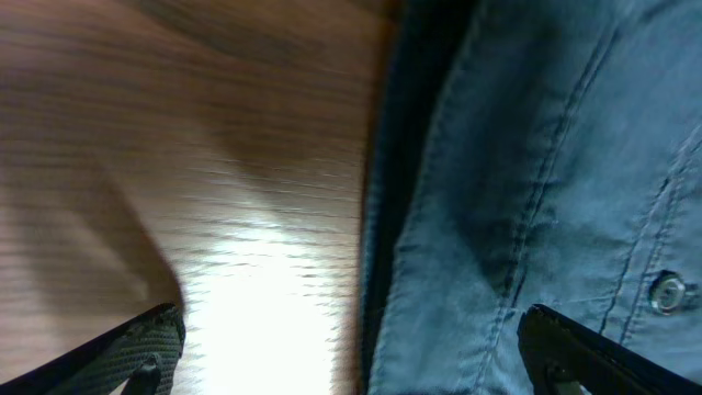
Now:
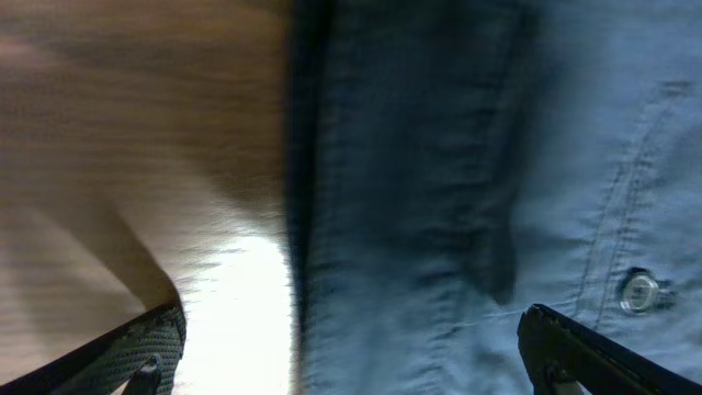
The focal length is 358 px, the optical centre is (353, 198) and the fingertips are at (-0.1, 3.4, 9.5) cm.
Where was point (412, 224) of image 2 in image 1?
[486, 215]
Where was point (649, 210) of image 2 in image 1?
[685, 218]
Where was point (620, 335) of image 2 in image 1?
[647, 332]
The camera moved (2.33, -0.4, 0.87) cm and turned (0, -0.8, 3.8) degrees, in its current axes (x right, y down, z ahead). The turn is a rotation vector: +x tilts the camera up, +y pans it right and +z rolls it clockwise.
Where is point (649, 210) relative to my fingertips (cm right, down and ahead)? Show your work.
In image 1: (685, 218)
Lens distortion: small
Without the rotation = (685, 218) rotated by (0, 0.8, -3.8) degrees = (695, 196)
Shift in x = 695 - 649 = 46 px
Pixels from centre = 695 - 353 = 342 px
Depth = (focal length * move right - pixels from centre * move ahead) / shift = (358 * 2.33 - 342 * 0.87) / 46 = (834.14 - 297.54) / 46 = 536.6 / 46 = 11.7 cm
Right of the camera = (x - centre x) * depth / focal length = (649 - 353) * 11.7 / 358 = 9.7 cm
Down from the camera = (y - centre y) * depth / focal length = (210 - 198) * 11.7 / 358 = 0.4 cm
Offset = (right, down, depth) - fingertips = (9.7, 0.4, 11.7) - (-0.1, 3.4, 9.5) = (9.8, -3.0, 2.2) cm
Is that point where the fingertips would close? no
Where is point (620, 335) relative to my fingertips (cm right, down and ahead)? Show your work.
In image 1: (647, 332)
Lens distortion: small
Without the rotation = (647, 332) rotated by (0, 0.8, -3.8) degrees = (664, 313)
Shift in x = 664 - 620 = 44 px
Pixels from centre = 664 - 353 = 311 px
Depth = (focal length * move right - pixels from centre * move ahead) / shift = (358 * 2.33 - 311 * 0.87) / 44 = (834.14 - 270.57) / 44 = 563.57 / 44 = 12.8 cm
Right of the camera: about 9.7 cm
Down from the camera: about 5.0 cm
Offset = (right, down, depth) - fingertips = (9.7, 5.0, 12.8) - (-0.1, 3.4, 9.5) = (9.8, 1.6, 3.3) cm
Is that point where the fingertips would close? no
